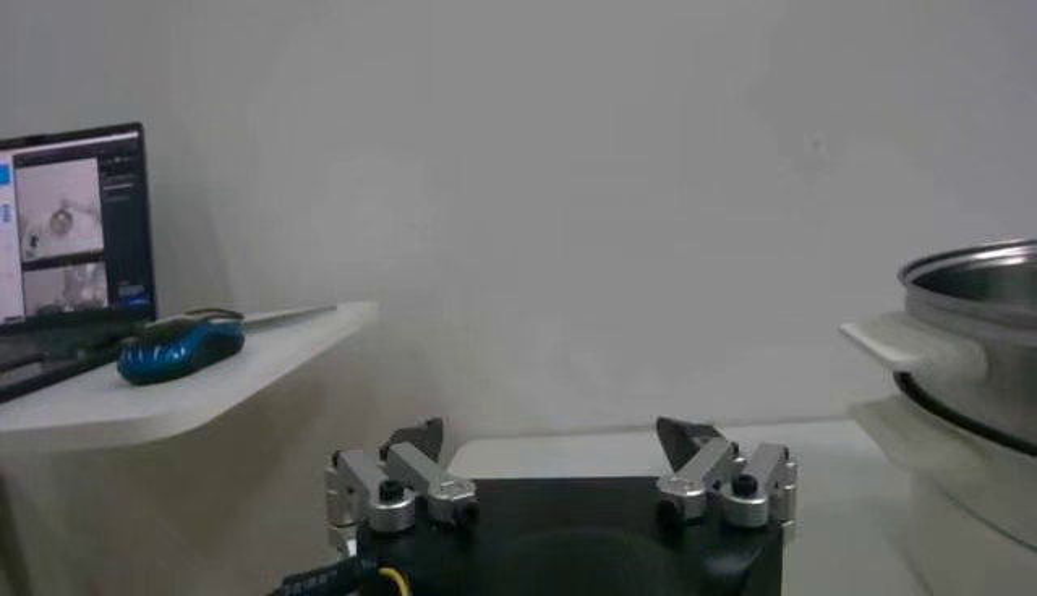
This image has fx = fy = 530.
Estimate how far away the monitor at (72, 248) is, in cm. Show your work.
Real span ≈ 23.0 cm
Endpoints: (64, 133), (78, 322)
Apparent span = sqrt((78 - 64)^2 + (322 - 133)^2) = 190 px
Distance = focal length * real span / apparent span = 530 * 23.0 / 190 = 64.2 cm
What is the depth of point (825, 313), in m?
0.62
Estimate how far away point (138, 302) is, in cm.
61.4
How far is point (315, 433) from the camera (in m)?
0.76
